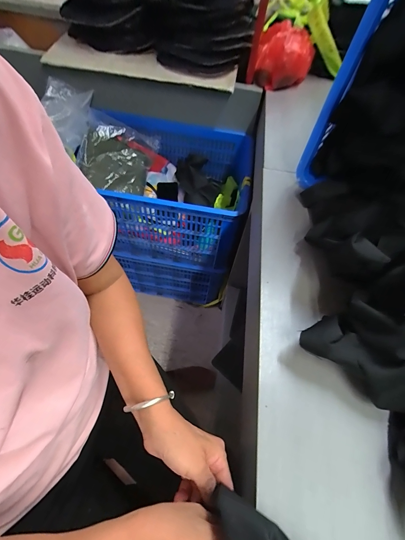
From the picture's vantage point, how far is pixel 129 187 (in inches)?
36.28

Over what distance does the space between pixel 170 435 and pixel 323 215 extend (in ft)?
1.559

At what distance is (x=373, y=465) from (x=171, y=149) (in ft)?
3.455

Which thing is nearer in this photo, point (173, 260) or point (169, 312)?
point (173, 260)

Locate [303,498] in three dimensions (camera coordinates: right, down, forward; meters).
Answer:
(0.126, 0.287, 0.316)

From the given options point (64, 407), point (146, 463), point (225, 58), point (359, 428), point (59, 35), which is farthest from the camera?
point (59, 35)

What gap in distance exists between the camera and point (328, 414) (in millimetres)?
368

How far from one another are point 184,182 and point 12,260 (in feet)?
2.871

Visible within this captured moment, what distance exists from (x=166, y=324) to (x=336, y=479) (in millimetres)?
922

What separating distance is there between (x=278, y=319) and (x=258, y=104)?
2.519ft

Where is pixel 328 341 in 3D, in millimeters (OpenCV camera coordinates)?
(172, 98, 358)

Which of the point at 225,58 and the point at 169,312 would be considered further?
the point at 169,312

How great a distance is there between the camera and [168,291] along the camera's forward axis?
121.1 centimetres

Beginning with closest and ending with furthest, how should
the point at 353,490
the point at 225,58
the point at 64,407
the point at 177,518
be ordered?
the point at 177,518 → the point at 64,407 → the point at 353,490 → the point at 225,58

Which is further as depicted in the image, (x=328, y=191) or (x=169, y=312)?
(x=169, y=312)

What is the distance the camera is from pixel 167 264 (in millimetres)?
1008

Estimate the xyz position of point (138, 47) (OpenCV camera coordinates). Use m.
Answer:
(-0.199, -0.683, 0.862)

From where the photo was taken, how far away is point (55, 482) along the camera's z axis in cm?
34.6

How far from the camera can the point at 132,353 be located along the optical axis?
0.341m

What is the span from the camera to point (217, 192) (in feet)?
3.158

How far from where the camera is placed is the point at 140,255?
99.8cm

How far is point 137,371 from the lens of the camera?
1.080ft

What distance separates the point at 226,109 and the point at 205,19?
27.5 centimetres
